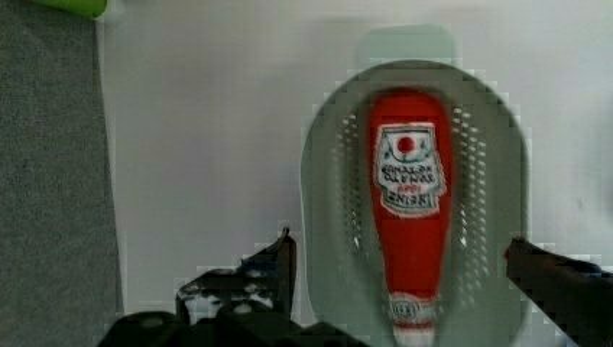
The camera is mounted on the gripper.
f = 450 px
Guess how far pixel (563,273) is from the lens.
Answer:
13.4 cm
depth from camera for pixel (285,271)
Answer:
12.9 cm
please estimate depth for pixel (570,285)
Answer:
13.0 cm
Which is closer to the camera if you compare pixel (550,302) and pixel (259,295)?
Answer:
pixel (259,295)
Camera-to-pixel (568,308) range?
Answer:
13.1 cm
